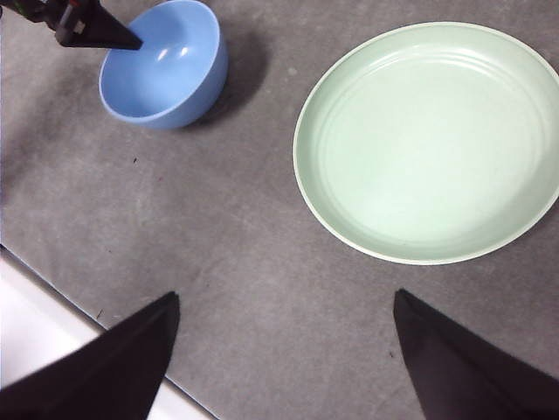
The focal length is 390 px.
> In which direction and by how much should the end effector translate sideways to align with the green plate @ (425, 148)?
right: 112 mm
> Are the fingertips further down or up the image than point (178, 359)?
up
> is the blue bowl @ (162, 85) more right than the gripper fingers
no
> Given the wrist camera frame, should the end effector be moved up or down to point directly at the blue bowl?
up
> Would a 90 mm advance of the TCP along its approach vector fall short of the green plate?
yes
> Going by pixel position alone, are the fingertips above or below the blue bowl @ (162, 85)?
below
